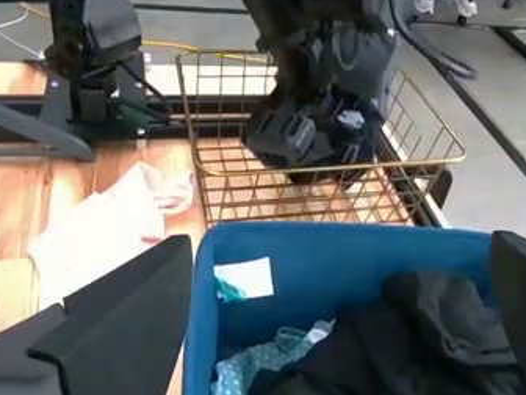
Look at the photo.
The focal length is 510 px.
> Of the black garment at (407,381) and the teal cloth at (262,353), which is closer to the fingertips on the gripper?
the black garment
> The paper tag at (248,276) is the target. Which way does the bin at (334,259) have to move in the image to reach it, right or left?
left
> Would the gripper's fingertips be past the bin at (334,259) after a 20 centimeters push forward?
nope
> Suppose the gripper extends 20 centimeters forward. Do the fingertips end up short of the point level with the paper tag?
yep
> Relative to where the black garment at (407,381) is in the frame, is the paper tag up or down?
up
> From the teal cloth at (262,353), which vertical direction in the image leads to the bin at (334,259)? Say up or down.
up
